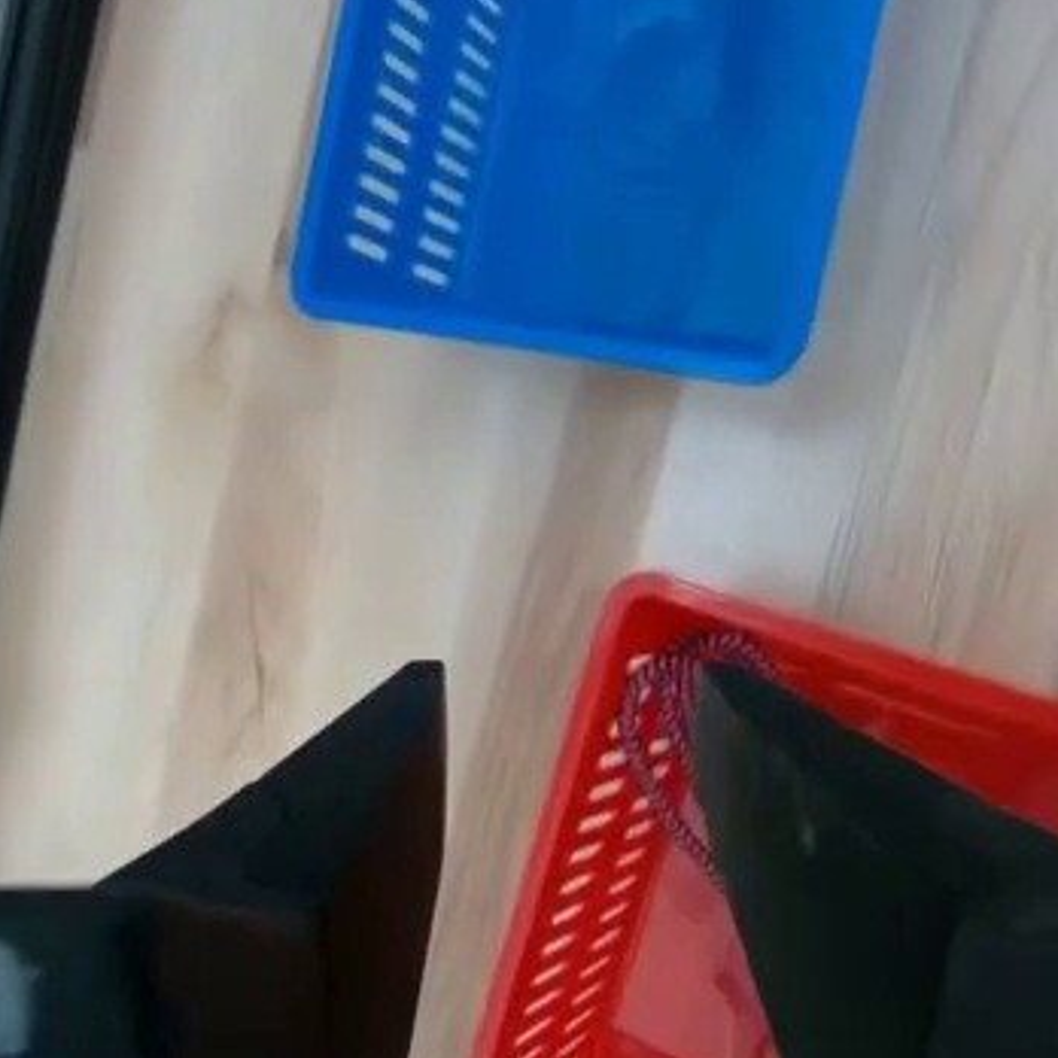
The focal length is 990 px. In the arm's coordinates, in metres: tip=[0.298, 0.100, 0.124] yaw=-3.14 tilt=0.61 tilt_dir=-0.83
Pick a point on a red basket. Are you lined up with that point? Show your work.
Red basket: pixel (618, 995)
Going straight down, the gripper lands at: (776, 665)
Error right in the picture ≈ -0.040 m
Error up in the picture ≈ -0.082 m
Picture right, in the arm's axes = (cos(yaw), sin(yaw)) = (cos(-3.14), sin(-3.14)) = (-1.000, -0.002)
Picture up, in the arm's axes = (-sin(yaw), cos(yaw)) = (0.002, -1.000)
Move = error right · picture right + error up · picture up = -0.040 · (-1.000, -0.002) + (-0.082) · (0.002, -1.000) = (0.040, 0.082) m
Target = tip + move = (0.298, 0.100) + (0.040, 0.082) = (0.338, 0.182) m
Length of the move = √(0.040² + 0.082²) = 0.091 m
Lined up (within 0.02 m)? 0.091 ≥ 0.02, so no
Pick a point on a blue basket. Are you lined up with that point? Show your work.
Blue basket: pixel (585, 135)
Going straight down, the gripper lands at: (776, 665)
Error right in the picture ≈ -0.043 m
Error up in the picture ≈ 0.134 m
Picture right, in the arm's axes = (cos(yaw), sin(yaw)) = (cos(-3.14), sin(-3.14)) = (-1.000, -0.002)
Picture up, in the arm's axes = (-sin(yaw), cos(yaw)) = (0.002, -1.000)
Move = error right · picture right + error up · picture up = -0.043 · (-1.000, -0.002) + 0.134 · (0.002, -1.000) = (0.043, -0.134) m
Target = tip + move = (0.298, 0.100) + (0.043, -0.134) = (0.341, -0.034) m
Length of the move = √(0.043² + (-0.134)²) = 0.141 m
Lined up (within 0.02 m)? 0.141 ≥ 0.02, so no
